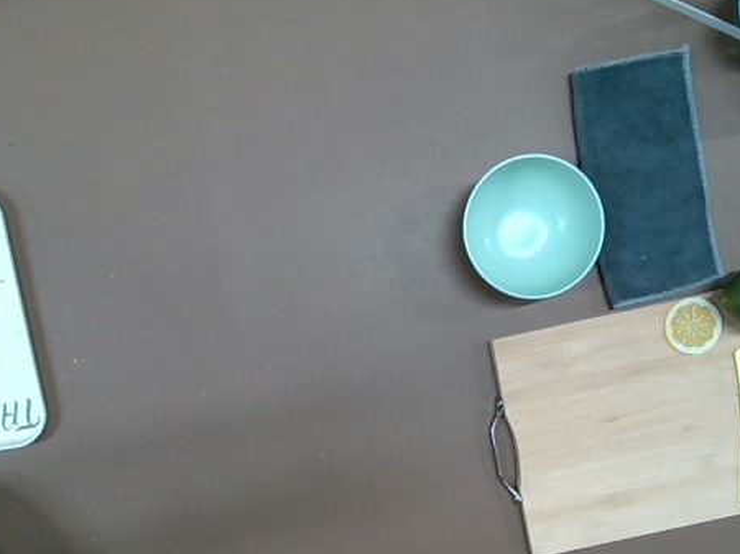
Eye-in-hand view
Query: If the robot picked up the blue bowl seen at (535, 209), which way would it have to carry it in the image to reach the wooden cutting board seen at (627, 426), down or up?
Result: down
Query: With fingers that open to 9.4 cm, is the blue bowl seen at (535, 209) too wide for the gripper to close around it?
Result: yes
